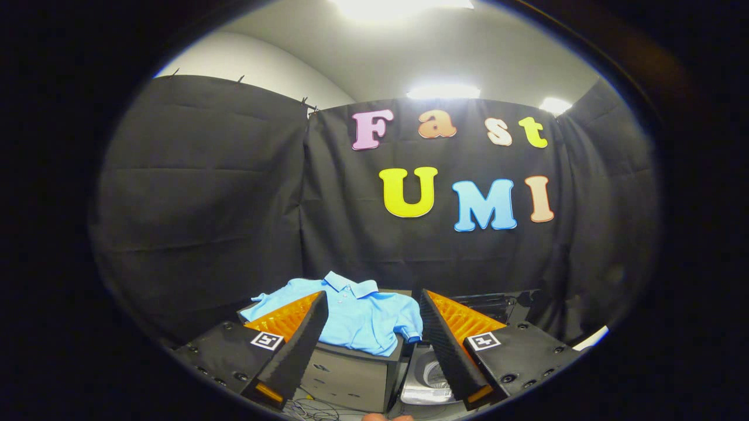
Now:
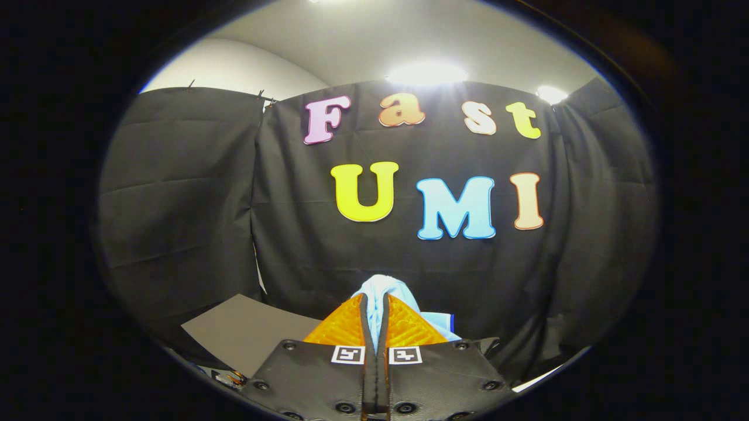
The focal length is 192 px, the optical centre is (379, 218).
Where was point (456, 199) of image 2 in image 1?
[484, 197]
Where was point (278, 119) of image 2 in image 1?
[325, 125]
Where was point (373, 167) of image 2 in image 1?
[416, 171]
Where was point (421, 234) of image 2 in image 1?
[457, 227]
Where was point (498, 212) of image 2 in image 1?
[517, 208]
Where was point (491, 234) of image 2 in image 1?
[513, 225]
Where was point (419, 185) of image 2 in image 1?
[454, 186]
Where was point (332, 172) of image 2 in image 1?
[380, 174]
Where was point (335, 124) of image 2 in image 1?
[380, 133]
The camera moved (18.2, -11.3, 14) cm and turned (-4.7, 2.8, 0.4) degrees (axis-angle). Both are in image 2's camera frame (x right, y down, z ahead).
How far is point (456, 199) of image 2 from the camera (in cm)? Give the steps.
In image 1: (484, 197)
Lens distortion: too large to triangulate
Estimated depth ≈ 78.5 cm
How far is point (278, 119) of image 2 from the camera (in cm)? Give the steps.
In image 1: (325, 125)
Lens distortion: too large to triangulate
Estimated depth ≈ 87.0 cm
